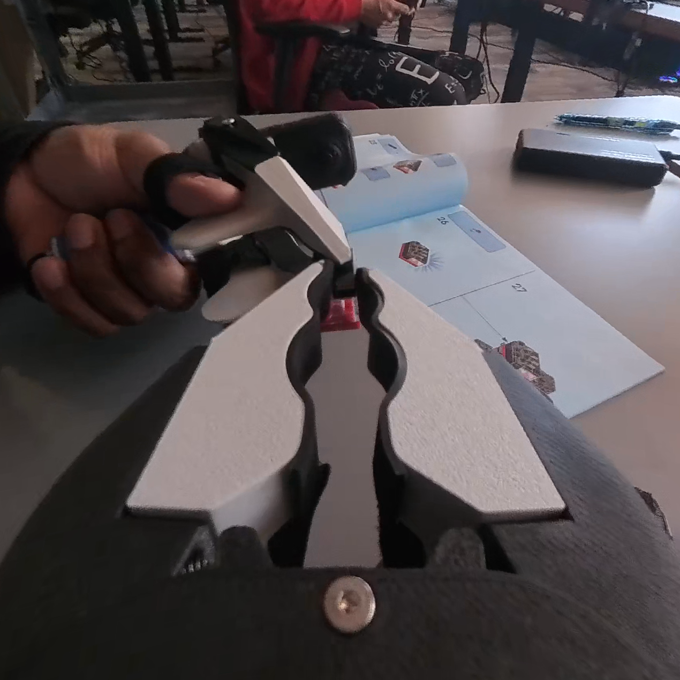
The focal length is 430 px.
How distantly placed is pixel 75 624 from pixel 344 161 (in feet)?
0.897

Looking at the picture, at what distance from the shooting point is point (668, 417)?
0.222 m

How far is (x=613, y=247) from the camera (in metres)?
0.322

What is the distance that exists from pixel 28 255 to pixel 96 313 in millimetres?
49

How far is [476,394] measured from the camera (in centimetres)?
8.5

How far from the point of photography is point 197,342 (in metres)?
0.258

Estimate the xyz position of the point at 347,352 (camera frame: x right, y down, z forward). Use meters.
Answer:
(0.005, 0.005, 0.252)

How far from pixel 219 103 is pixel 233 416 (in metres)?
2.391

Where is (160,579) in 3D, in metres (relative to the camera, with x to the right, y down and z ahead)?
(-0.023, 0.030, 0.059)

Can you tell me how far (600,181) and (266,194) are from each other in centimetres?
36.5

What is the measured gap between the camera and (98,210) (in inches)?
8.29

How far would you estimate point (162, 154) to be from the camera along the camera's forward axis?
0.191m

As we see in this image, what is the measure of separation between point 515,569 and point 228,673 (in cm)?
3.7

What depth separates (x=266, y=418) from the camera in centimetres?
8.0

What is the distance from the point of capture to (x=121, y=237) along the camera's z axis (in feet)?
0.643

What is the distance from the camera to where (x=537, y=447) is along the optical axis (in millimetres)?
76

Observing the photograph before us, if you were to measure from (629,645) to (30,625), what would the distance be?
0.069m

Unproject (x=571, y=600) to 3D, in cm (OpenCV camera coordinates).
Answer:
(3.0, 3.3, 5.7)
